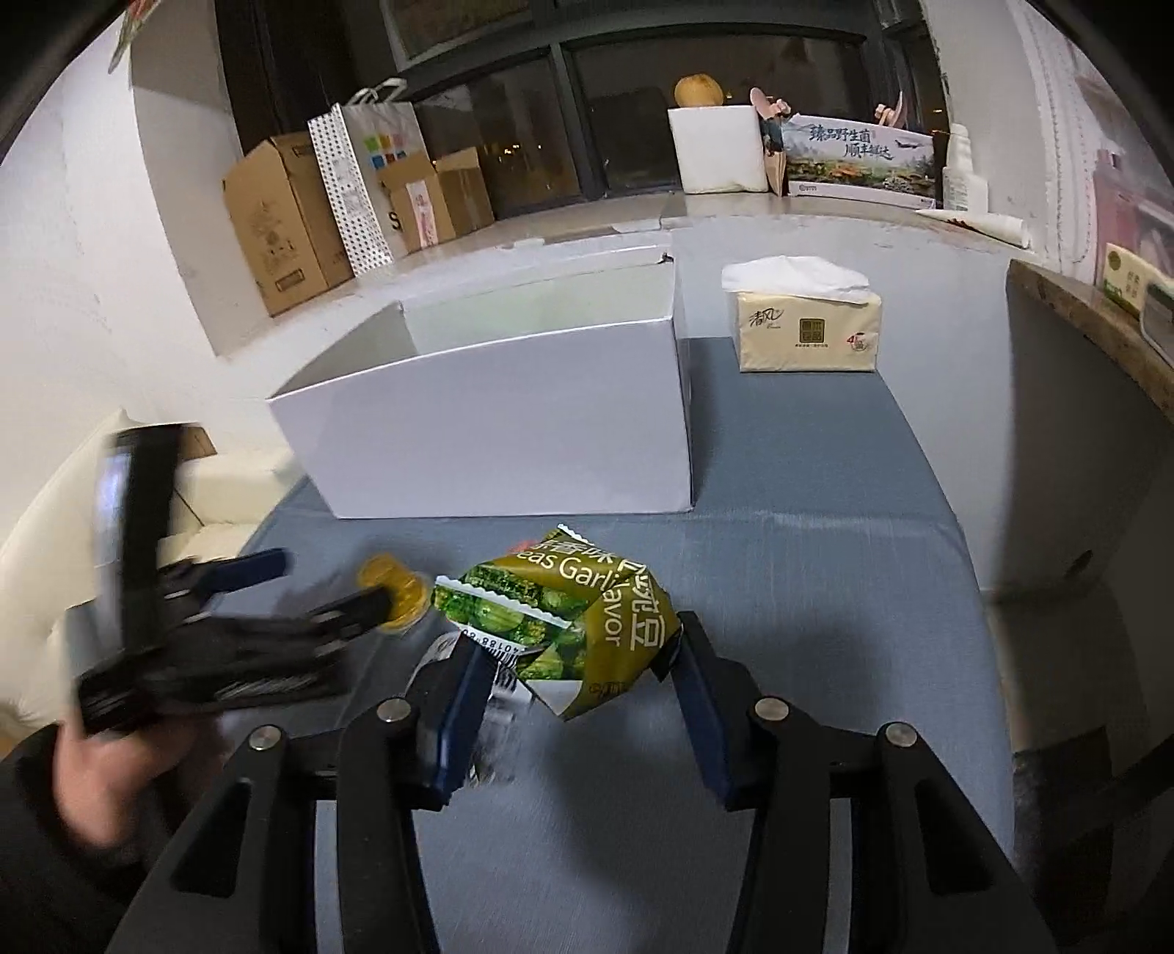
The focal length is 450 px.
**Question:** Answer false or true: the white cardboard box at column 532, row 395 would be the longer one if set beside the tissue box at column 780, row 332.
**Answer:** true

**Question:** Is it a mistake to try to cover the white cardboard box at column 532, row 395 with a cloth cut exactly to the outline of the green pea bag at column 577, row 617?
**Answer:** yes

